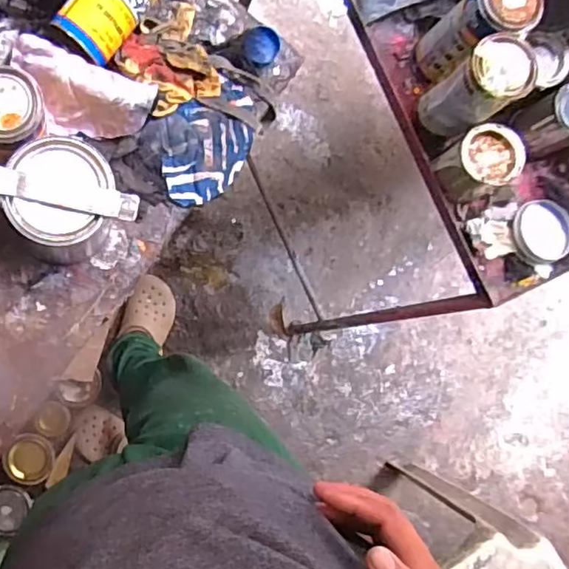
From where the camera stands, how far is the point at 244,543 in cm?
32.3

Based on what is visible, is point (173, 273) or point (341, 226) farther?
point (341, 226)

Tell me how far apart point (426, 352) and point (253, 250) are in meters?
0.50

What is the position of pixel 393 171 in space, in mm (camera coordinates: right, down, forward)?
(251, -281, 1606)

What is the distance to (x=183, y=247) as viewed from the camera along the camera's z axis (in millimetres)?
1421

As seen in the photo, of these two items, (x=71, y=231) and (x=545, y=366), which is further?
(x=545, y=366)

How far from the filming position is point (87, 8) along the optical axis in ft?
1.98

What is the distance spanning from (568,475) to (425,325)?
0.52 m

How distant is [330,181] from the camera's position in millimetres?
1579

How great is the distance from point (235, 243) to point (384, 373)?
1.583ft

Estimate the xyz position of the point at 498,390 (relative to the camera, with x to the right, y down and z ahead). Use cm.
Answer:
(50.7, 27.2, 163.2)

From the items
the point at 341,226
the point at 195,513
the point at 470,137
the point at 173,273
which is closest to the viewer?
the point at 195,513

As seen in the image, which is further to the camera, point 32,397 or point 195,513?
point 32,397

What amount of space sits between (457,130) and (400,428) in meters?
0.93

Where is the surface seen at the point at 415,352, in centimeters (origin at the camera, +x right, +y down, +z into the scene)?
(30.2, 17.4, 156.7)

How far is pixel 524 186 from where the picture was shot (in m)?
0.86

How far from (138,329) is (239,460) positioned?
32.52 inches

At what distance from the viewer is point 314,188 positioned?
1.56 m

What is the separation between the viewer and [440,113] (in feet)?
2.53

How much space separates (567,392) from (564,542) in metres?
0.37

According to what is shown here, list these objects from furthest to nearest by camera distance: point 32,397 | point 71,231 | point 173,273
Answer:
point 173,273, point 32,397, point 71,231

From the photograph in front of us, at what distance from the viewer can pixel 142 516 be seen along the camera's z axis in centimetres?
34.7

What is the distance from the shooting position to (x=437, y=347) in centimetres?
158.9
